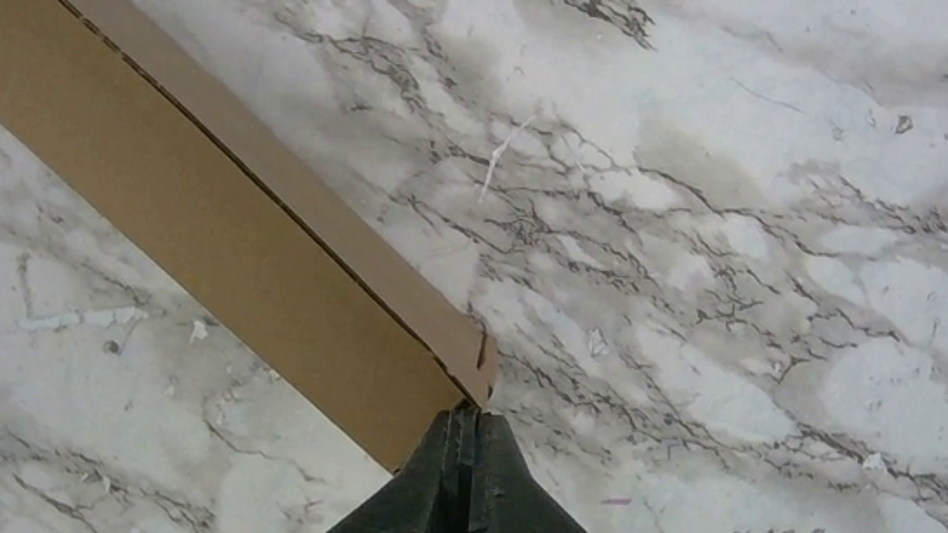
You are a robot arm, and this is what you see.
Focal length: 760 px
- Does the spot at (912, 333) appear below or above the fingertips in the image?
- above
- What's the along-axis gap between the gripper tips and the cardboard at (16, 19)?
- ~0.072 m
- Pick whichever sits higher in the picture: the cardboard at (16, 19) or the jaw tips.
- the cardboard at (16, 19)
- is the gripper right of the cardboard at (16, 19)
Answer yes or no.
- yes
